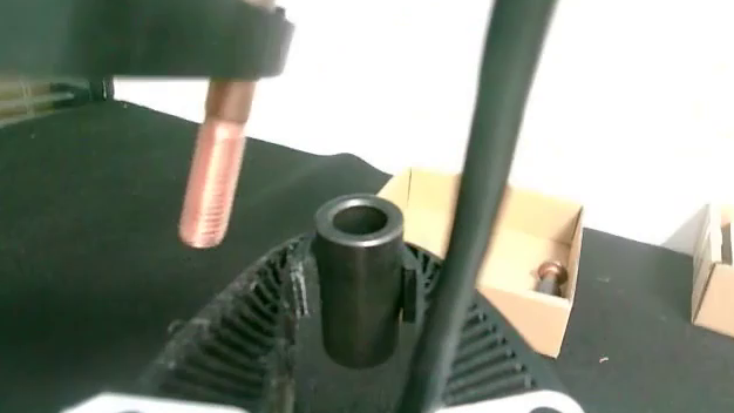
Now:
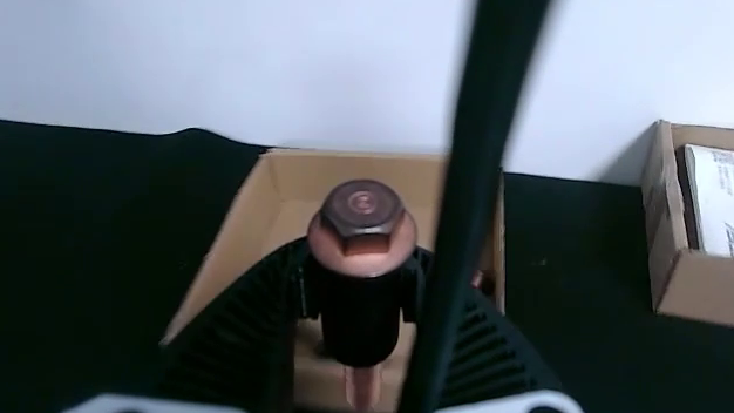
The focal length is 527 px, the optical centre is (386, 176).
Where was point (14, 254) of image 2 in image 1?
hidden
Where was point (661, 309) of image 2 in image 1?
[698, 320]
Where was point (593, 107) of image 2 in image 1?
[661, 180]
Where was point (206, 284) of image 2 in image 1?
hidden
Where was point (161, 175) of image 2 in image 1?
[317, 176]
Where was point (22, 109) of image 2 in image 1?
hidden
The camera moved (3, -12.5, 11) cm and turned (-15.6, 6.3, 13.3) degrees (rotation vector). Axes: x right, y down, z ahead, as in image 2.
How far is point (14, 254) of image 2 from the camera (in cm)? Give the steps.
In image 1: hidden, so can't triangulate
Depth ≈ 37.2 cm
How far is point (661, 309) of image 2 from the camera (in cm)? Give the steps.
In image 1: (698, 320)
Lens distortion: small
Corrected for the turn = (698, 320) rotated by (15.6, -6.3, -13.3) degrees = (626, 107)
Parallax in y = 107 − 309 = -202 px
Pixels from centre = 107 − 176 = -69 px
Depth = (focal length × move down − pixels from centre × move ahead) ÷ parallax = (527 × (-12.5) − (-69) × 11) ÷ (-202) = (-6587.5 − (-759)) ÷ (-202) = -5828.5 ÷ (-202) = 28.9 cm
